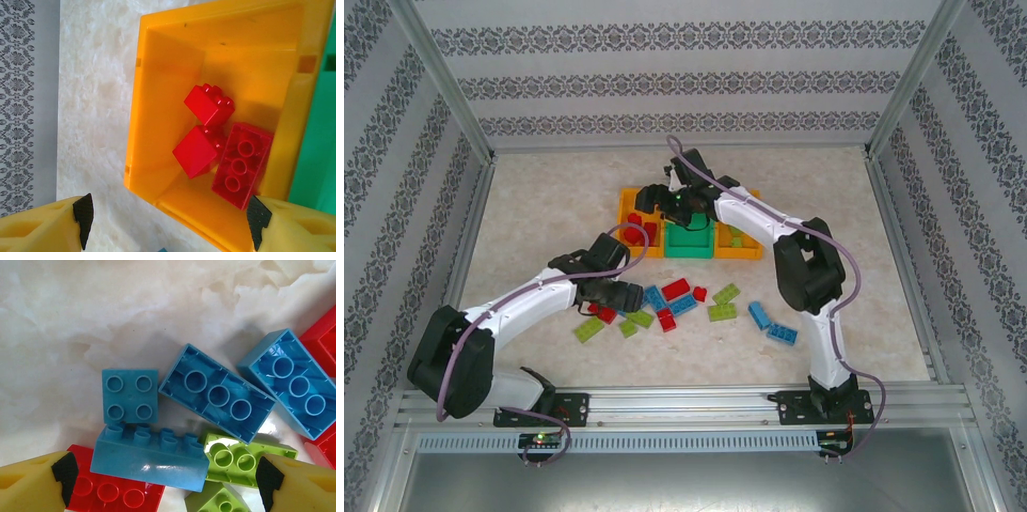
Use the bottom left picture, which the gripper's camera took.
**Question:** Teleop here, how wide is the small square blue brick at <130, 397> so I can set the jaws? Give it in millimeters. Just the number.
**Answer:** 31

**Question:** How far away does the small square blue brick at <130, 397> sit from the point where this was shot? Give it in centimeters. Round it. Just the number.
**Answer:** 12

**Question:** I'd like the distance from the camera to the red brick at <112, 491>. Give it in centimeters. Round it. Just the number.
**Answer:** 13

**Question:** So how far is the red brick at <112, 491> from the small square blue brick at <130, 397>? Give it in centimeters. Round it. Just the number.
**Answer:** 6

